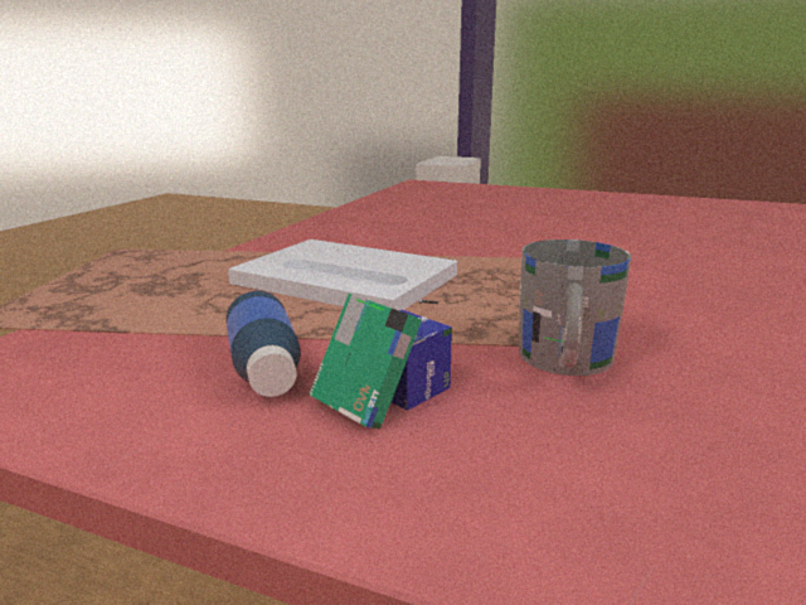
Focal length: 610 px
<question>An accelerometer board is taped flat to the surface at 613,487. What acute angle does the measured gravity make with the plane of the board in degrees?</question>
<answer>approximately 90 deg</answer>
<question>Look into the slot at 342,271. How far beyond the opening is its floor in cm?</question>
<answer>approximately 1 cm</answer>
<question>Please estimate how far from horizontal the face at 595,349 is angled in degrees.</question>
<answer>approximately 87 deg</answer>
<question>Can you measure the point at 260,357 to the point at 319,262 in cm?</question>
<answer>approximately 28 cm</answer>
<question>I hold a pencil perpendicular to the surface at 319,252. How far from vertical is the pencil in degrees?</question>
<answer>approximately 0 deg</answer>
